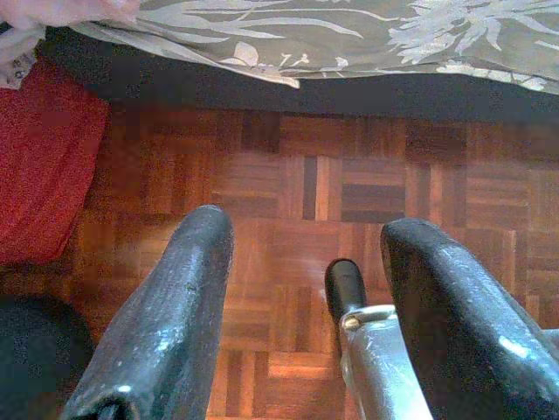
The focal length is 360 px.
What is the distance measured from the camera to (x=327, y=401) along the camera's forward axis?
2.184ft

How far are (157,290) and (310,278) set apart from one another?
63.7 cm

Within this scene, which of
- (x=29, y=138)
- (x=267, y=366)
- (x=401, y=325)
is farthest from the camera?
(x=267, y=366)

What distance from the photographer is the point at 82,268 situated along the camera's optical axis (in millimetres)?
684

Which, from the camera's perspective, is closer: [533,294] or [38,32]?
[38,32]

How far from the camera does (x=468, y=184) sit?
702 millimetres

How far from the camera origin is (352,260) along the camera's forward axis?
27.07 inches

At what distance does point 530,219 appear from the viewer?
2.300 feet

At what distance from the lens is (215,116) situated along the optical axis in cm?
70.1

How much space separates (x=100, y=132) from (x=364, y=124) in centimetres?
51.5

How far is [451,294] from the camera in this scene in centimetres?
6.5

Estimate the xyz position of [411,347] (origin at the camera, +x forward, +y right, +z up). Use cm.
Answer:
(8.4, 3.1, -3.4)

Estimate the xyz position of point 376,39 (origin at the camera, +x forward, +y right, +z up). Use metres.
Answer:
(0.383, 0.104, 0.183)

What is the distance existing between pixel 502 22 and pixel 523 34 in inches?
1.40

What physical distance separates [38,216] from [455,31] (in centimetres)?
63.3

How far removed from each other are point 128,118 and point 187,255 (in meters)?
0.71

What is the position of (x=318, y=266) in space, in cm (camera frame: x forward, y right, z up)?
(68.5, 7.3, -11.5)

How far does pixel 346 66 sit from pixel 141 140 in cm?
44.4

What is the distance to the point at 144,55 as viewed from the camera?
429 mm

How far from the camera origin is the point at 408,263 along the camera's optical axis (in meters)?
0.08

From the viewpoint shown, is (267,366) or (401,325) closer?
(401,325)

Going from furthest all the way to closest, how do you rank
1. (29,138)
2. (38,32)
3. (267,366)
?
(267,366)
(29,138)
(38,32)
